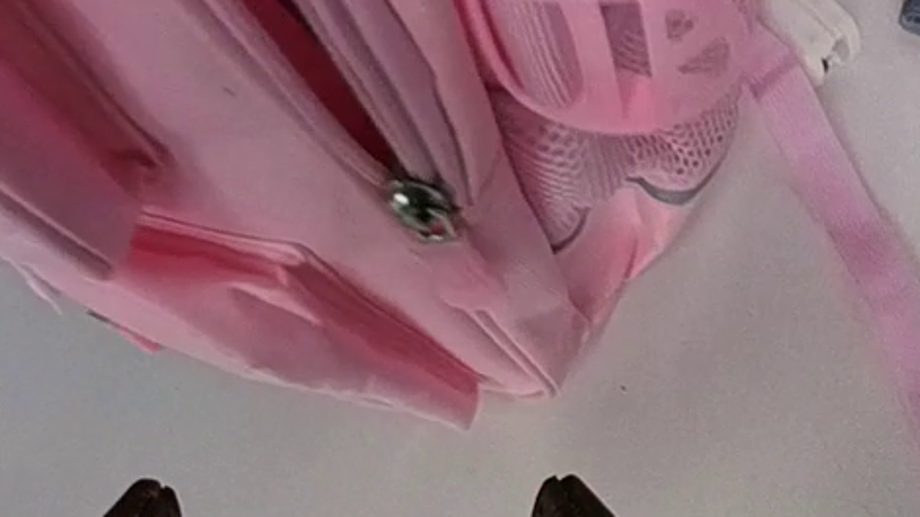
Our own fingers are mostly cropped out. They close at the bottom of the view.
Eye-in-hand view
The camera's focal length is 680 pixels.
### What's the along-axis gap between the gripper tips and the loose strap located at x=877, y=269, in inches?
4.7in

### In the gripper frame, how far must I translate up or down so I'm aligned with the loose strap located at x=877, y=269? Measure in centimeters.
4.8cm down

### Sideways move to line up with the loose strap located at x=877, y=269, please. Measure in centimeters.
21.3cm to the right

